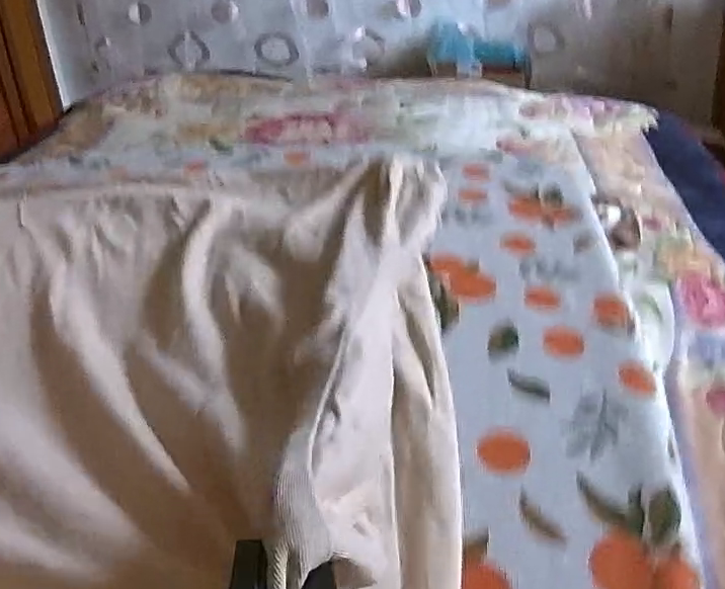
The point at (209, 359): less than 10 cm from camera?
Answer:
nope
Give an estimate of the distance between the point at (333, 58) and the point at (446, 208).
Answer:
about 184 cm
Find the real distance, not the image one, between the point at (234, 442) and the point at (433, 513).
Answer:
about 7 cm
